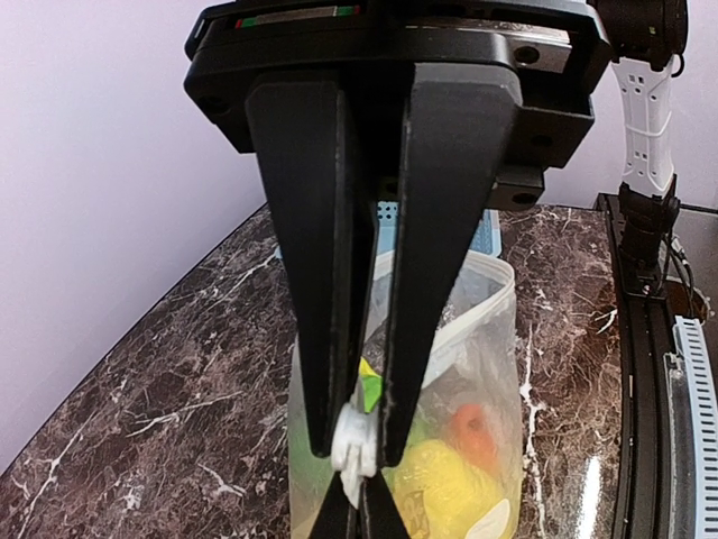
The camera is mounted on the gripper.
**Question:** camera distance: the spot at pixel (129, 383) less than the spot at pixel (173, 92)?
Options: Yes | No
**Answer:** Yes

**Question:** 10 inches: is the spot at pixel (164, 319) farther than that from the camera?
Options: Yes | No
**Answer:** Yes

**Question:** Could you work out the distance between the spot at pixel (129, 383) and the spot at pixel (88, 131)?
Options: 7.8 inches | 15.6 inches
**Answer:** 15.6 inches

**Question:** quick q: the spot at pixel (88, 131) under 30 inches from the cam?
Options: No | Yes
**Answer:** Yes

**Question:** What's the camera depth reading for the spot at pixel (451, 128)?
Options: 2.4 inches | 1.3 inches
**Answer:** 2.4 inches

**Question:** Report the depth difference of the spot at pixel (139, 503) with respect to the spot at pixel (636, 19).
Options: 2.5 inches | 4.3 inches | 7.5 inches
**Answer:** 4.3 inches

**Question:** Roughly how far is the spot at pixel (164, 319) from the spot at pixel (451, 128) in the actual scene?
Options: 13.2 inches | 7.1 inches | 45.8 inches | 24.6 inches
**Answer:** 24.6 inches

